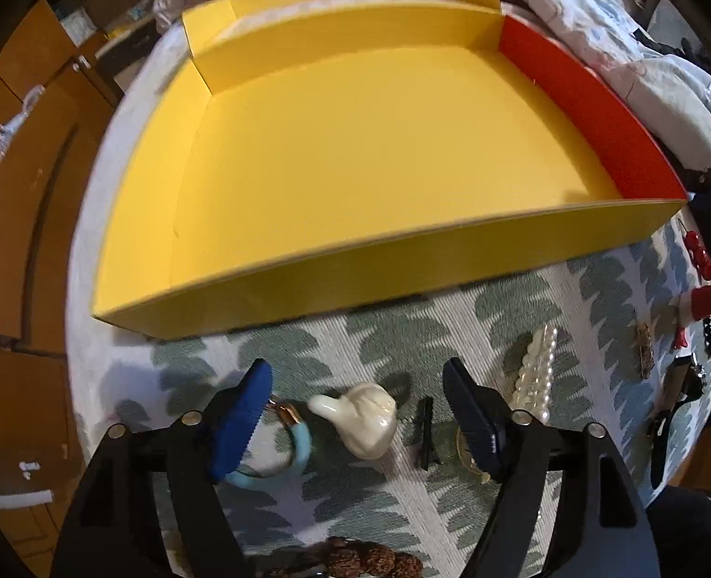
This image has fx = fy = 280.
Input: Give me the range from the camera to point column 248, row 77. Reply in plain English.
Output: In this image, the depth of point column 248, row 77 is roughly 0.21 m.
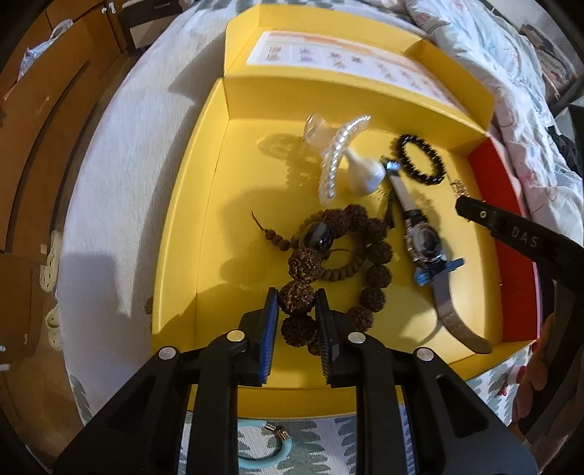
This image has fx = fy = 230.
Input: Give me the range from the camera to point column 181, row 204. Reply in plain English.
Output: In this image, the depth of point column 181, row 204 is roughly 0.13 m.
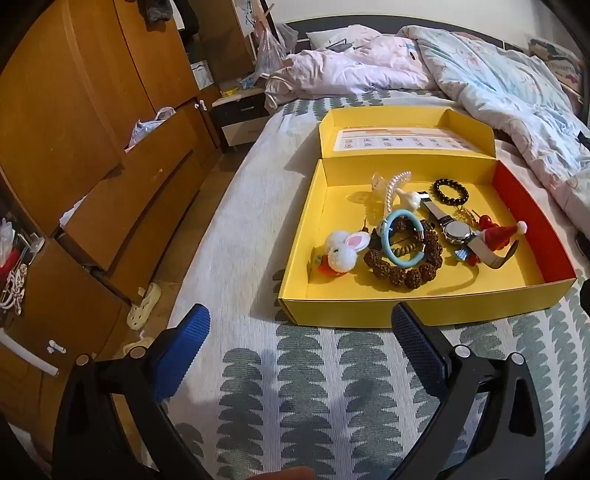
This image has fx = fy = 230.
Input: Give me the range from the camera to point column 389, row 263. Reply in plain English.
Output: In this image, the depth of point column 389, row 263 is roughly 0.22 m.
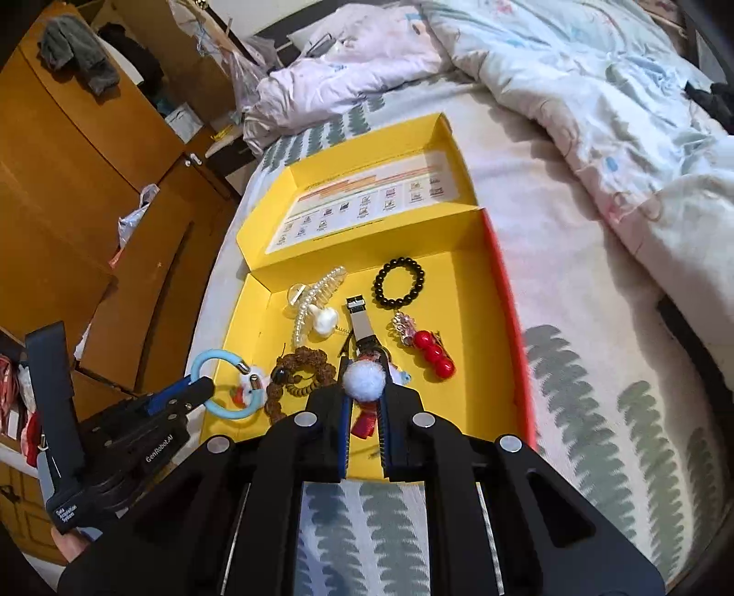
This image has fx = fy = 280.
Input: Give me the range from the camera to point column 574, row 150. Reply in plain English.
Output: In this image, the depth of point column 574, row 150 is roughly 0.26 m.
